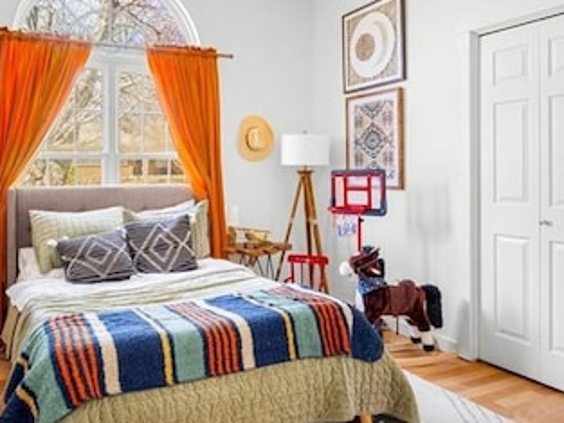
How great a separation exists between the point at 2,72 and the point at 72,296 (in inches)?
75.4

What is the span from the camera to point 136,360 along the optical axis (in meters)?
1.96

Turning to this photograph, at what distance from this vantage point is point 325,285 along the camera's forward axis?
454 centimetres

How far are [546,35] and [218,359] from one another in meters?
2.66

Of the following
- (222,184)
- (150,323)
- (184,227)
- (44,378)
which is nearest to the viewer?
(44,378)

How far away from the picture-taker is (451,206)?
384 cm

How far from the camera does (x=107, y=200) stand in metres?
3.92

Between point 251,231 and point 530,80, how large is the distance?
7.43 feet

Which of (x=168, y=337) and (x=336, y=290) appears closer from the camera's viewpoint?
(x=168, y=337)

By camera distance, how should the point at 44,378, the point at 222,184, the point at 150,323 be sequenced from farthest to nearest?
the point at 222,184 → the point at 150,323 → the point at 44,378

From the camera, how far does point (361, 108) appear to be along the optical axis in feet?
15.0

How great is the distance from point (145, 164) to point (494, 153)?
2603mm

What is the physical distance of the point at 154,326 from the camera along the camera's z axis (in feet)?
7.05

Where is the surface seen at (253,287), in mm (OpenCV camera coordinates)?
(-172, 415, 2951)

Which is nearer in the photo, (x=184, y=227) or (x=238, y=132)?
(x=184, y=227)

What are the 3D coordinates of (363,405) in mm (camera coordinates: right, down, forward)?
(356, 891, 2536)

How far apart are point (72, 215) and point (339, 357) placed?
209 centimetres

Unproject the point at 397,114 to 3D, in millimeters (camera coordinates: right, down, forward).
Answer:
(853, -745, 4194)

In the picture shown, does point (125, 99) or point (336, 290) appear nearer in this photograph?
point (125, 99)

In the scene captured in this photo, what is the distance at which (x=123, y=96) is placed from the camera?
13.8ft

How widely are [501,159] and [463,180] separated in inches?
10.6

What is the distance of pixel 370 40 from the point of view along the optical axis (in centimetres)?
443

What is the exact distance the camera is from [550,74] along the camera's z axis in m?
3.28
